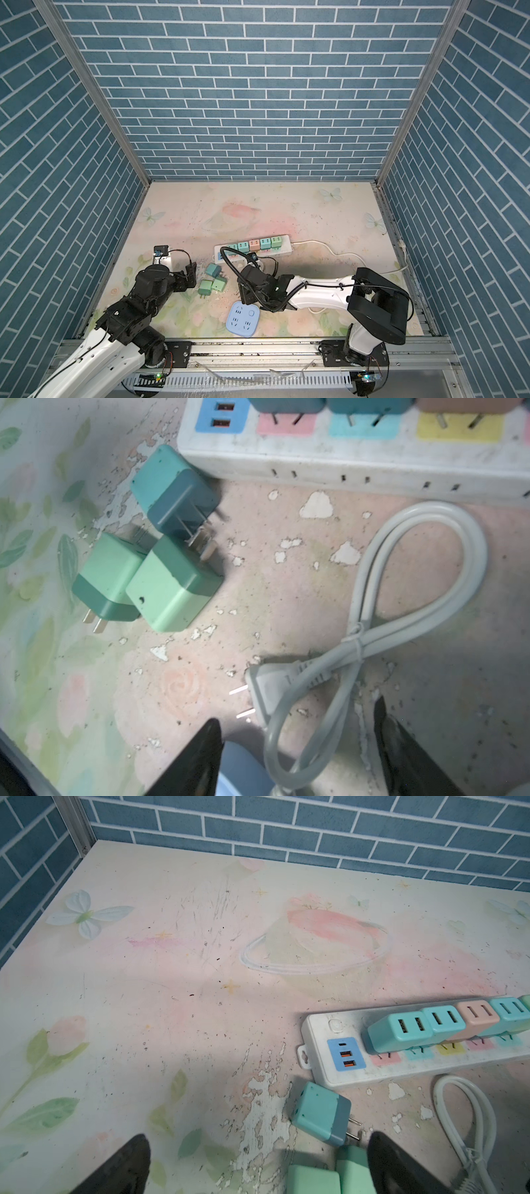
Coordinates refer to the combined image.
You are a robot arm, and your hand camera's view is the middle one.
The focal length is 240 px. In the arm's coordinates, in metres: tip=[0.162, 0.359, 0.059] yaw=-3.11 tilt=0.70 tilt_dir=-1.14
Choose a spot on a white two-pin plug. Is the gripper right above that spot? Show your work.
White two-pin plug: pixel (267, 692)
Going straight down, the gripper lands at: (320, 698)
Offset right in the picture ≈ -0.024 m
Offset up in the picture ≈ 0.005 m
Picture right, in the arm's axes = (cos(yaw), sin(yaw)) = (cos(-3.11), sin(-3.11)) = (-1.000, -0.032)
Picture up, in the arm's axes = (-sin(yaw), cos(yaw)) = (0.032, -1.000)
Move = offset right × picture right + offset up × picture up = -0.024 × (-1.000, -0.032) + 0.005 × (0.032, -1.000) = (0.024, -0.004) m
Target = tip + move = (0.162, 0.359) + (0.024, -0.004) = (0.186, 0.355) m
Length of the move = √(0.024² + (-0.004)²) = 0.024 m
Lined up (within 0.02 m)? 0.024 ≥ 0.02, so no
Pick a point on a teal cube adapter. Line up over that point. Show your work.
Teal cube adapter: pixel (170, 495)
Going straight down, the gripper lands at: (320, 698)
Offset right in the picture ≈ -0.086 m
Offset up in the picture ≈ 0.116 m
Picture right, in the arm's axes = (cos(yaw), sin(yaw)) = (cos(-3.11), sin(-3.11)) = (-1.000, -0.032)
Picture up, in the arm's axes = (-sin(yaw), cos(yaw)) = (0.032, -1.000)
Move = offset right × picture right + offset up × picture up = -0.086 × (-1.000, -0.032) + 0.116 × (0.032, -1.000) = (0.090, -0.113) m
Target = tip + move = (0.162, 0.359) + (0.090, -0.113) = (0.252, 0.246) m
Length of the move = √(0.090² + (-0.113)²) = 0.144 m
Already lined up (within 0.02 m)? 0.144 ≥ 0.02, so no
